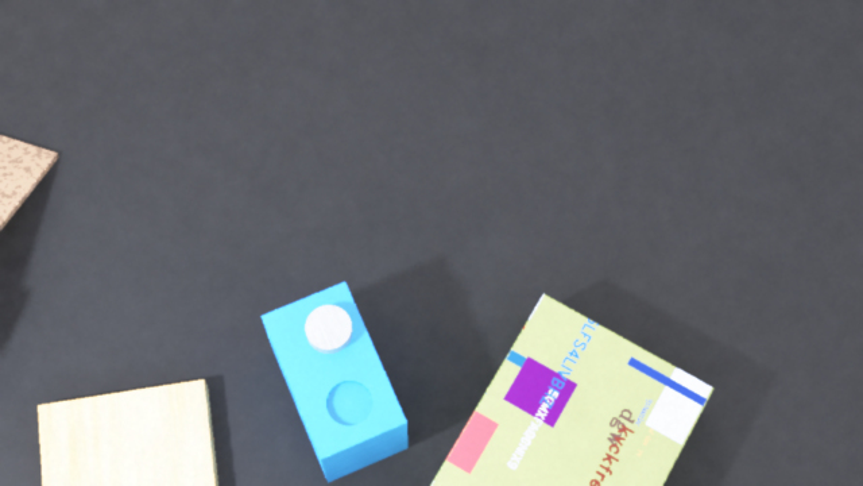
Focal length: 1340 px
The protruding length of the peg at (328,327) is 1.0 centimetres.
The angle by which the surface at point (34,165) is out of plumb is 64°.
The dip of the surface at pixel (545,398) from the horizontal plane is 0°.
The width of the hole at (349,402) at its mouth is 2.7 centimetres.
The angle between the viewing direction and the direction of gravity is 21°.
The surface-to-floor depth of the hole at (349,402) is 0.5 centimetres.
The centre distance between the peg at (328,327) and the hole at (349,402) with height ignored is 4.4 centimetres.
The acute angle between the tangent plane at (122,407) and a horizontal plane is 0°.
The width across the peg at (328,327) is 2.7 centimetres.
